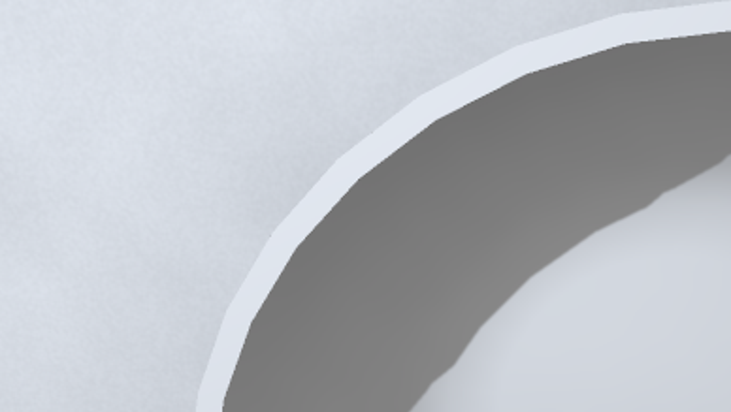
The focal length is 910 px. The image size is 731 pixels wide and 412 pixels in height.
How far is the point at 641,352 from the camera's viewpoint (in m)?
0.132

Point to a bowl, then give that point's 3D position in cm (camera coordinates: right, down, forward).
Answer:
[714,382], at (5.3, 2.7, 13.1)

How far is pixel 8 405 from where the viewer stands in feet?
0.503

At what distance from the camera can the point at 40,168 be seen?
0.141m

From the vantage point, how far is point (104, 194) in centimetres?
14.1

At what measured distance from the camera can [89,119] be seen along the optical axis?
5.44 inches

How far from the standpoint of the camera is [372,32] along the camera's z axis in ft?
0.422

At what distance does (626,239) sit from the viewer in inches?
5.00
